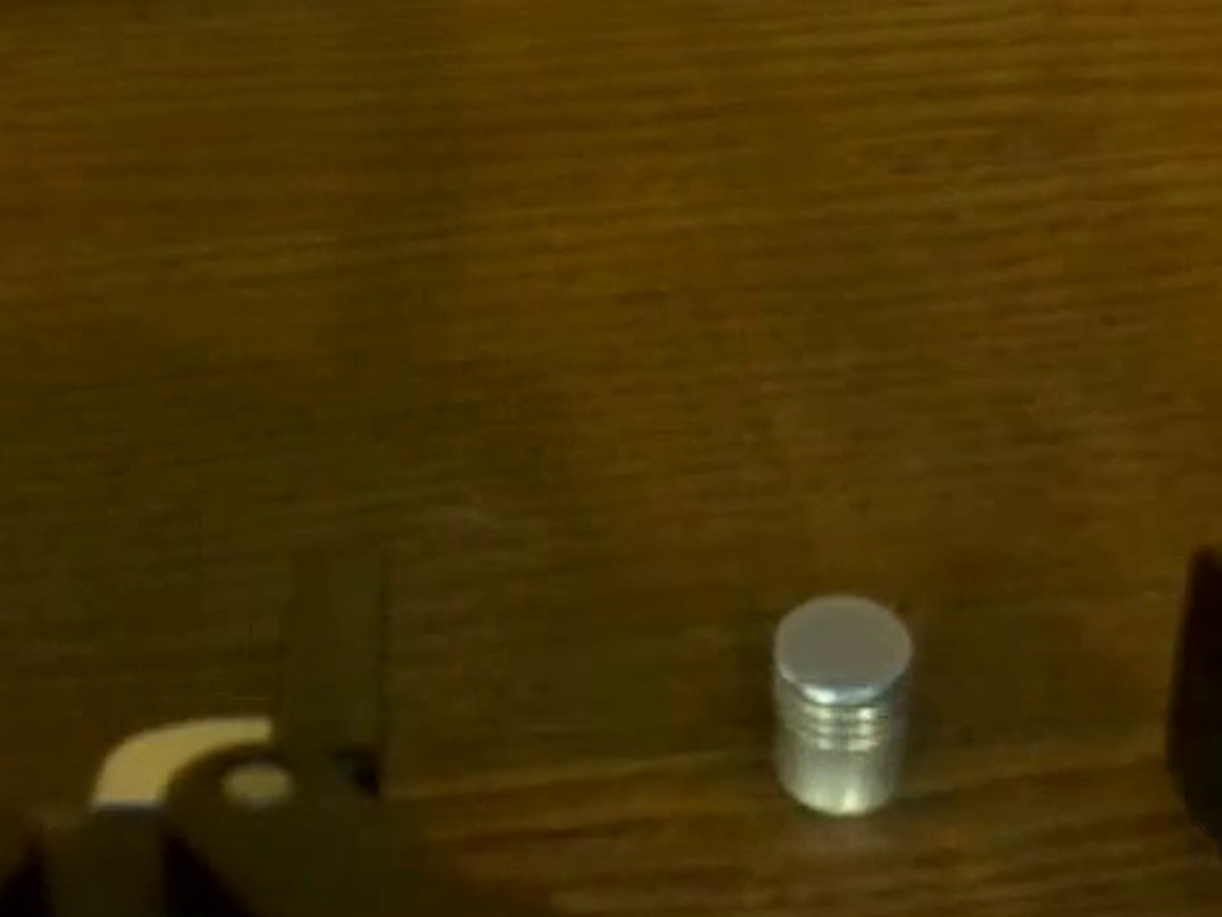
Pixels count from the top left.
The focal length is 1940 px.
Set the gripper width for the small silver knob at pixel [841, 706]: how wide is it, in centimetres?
Roughly 1.2cm.

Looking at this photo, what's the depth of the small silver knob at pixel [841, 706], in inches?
Roughly 6.8in.

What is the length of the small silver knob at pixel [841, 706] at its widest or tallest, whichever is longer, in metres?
Roughly 0.020m.

